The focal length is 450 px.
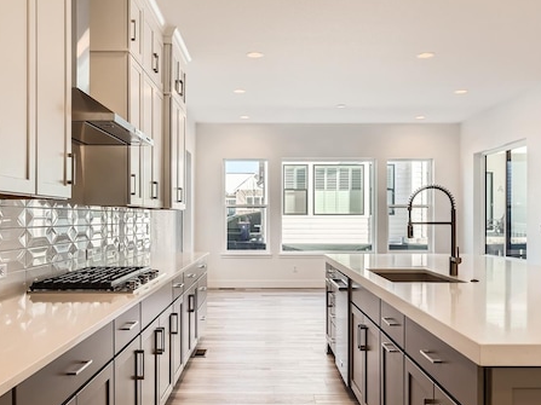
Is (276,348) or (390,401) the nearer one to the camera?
(390,401)

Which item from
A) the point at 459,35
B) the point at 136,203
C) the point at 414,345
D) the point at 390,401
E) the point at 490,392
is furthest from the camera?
the point at 459,35

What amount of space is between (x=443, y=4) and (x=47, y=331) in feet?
11.4

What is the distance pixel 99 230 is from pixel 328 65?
118 inches

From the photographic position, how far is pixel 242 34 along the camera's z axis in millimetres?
4072

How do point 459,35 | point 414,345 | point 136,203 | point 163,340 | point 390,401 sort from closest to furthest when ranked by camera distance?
point 414,345
point 390,401
point 163,340
point 136,203
point 459,35

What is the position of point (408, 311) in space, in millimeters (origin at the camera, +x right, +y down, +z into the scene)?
(513, 407, 1672)

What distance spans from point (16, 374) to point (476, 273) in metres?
2.48

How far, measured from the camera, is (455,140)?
8153mm

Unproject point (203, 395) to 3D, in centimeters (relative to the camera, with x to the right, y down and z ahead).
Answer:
(-47, 138, 314)

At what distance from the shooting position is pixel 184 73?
471cm

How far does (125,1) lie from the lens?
3.04 metres

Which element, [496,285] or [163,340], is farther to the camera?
[163,340]

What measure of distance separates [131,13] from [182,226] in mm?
4669

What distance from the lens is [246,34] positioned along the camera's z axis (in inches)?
160

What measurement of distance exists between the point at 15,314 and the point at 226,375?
87.3 inches

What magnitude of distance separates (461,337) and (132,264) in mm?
3062

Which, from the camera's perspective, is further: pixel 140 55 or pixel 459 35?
pixel 459 35

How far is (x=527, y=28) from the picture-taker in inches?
157

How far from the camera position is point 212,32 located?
13.3ft

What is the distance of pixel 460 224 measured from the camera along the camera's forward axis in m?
8.04

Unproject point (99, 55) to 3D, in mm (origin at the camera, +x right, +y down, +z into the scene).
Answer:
(-1130, -974, 3025)

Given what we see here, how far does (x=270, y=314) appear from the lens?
19.1 feet
